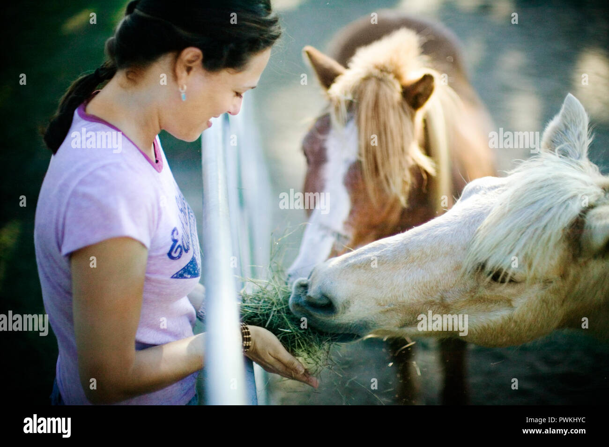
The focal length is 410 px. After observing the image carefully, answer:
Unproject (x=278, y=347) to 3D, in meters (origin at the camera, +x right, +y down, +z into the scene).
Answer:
(-0.07, 0.33, 1.09)

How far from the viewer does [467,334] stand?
118 cm

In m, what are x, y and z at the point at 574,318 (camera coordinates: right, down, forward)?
(0.81, 0.28, 1.23)

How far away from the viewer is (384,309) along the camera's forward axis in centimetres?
112

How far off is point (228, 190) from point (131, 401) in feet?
2.34

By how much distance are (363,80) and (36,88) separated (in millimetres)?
1345

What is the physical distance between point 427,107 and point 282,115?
0.75m

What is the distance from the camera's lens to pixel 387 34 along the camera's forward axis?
1.78 m

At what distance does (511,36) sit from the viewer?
1675mm

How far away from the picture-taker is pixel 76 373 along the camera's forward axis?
923 mm

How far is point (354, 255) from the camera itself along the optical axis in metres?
1.13

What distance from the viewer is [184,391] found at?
40.9 inches

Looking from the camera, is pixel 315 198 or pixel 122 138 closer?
pixel 122 138

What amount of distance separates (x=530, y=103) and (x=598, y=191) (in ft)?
2.37

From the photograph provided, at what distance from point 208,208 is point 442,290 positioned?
0.69m

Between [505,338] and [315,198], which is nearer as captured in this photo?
[505,338]

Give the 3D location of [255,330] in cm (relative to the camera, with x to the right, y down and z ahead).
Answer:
(-13, 28, 106)

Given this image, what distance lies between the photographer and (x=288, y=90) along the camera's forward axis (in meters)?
1.92

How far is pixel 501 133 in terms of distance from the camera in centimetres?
169

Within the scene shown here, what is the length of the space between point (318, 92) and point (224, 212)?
91 cm

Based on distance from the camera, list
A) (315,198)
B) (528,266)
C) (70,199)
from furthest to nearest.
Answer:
(315,198) > (528,266) > (70,199)

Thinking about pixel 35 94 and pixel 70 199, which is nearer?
pixel 70 199

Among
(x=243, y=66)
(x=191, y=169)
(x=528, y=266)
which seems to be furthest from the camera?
(x=191, y=169)
